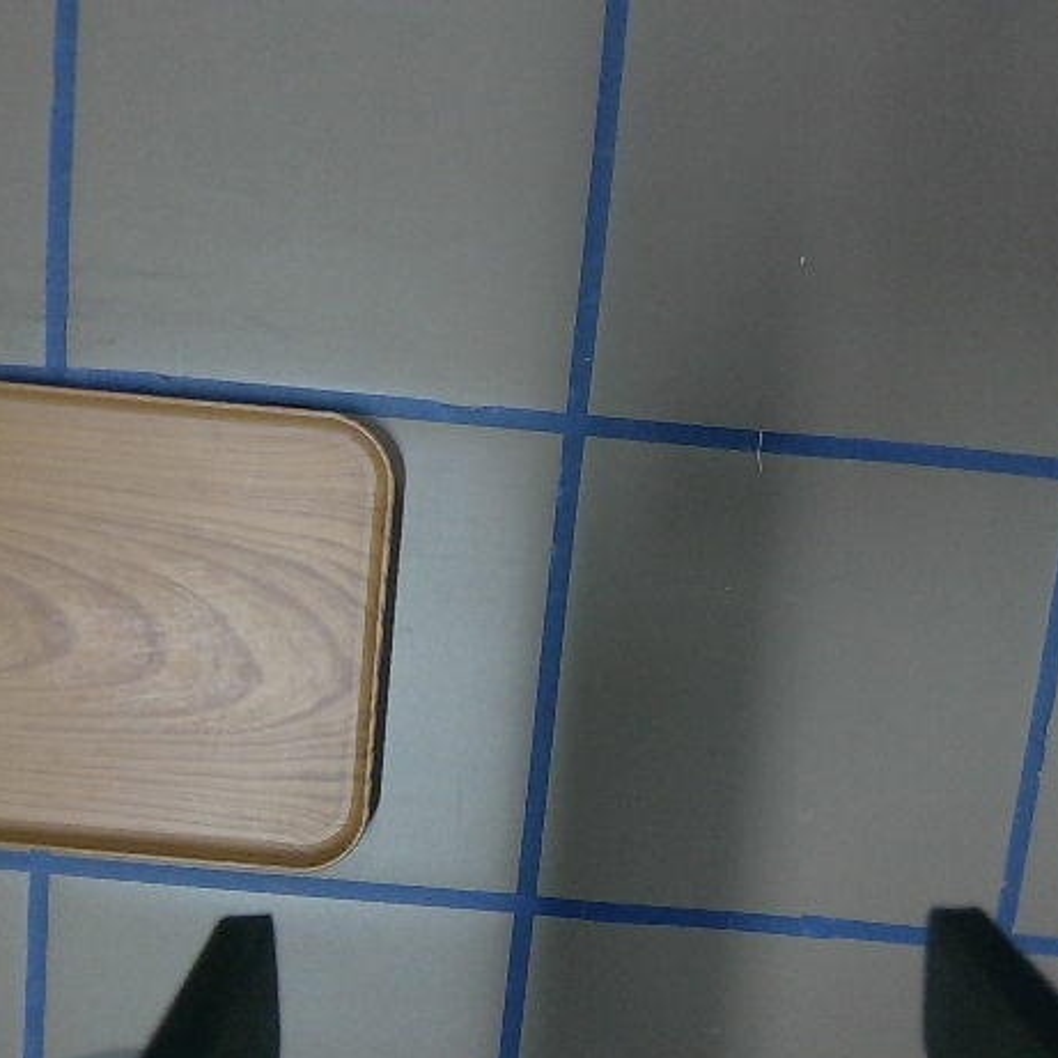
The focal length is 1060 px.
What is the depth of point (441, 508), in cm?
50.2
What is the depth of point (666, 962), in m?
0.536
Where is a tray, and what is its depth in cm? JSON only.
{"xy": [72, 611], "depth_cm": 50.6}
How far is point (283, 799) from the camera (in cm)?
51.9
